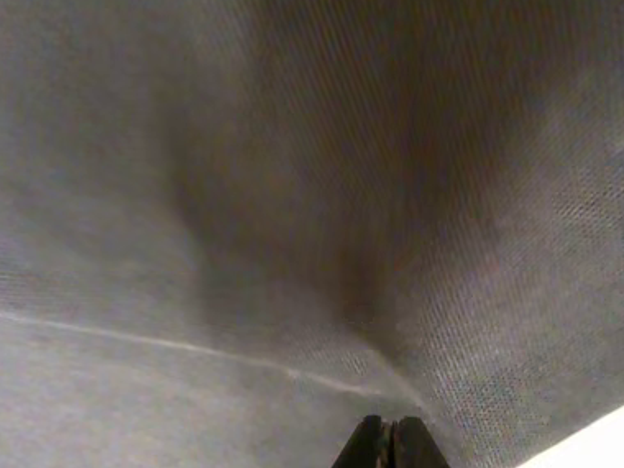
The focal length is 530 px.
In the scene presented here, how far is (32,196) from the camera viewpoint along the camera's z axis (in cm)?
10.7

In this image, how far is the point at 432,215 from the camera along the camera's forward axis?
0.310 feet

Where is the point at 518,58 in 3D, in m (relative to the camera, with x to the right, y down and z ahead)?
(0.031, -0.027, 0.078)

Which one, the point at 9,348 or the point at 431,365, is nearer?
the point at 431,365

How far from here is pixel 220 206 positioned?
0.101m

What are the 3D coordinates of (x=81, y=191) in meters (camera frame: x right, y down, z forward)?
(-0.041, -0.008, 0.104)

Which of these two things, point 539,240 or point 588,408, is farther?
point 588,408

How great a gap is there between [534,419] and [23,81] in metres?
0.122

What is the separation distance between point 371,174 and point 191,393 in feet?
0.233

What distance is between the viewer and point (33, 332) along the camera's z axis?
5.04 inches

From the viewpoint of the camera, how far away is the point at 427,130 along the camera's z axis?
0.087m

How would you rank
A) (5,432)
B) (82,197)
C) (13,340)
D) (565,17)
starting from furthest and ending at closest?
(5,432) → (13,340) → (82,197) → (565,17)

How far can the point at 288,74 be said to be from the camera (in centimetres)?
8.6

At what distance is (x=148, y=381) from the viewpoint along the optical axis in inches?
5.09

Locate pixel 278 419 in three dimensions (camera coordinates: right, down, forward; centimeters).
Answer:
(-0.8, 4.5, 13.0)

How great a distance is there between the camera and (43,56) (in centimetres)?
9.2

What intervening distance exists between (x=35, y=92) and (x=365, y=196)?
0.187 ft

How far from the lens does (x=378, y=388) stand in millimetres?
118

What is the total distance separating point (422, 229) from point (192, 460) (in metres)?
0.093

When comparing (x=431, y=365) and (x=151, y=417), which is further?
(x=151, y=417)

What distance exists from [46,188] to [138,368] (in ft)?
0.152

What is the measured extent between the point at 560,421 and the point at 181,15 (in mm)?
115

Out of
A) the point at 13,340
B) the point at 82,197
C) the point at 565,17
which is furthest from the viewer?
the point at 13,340
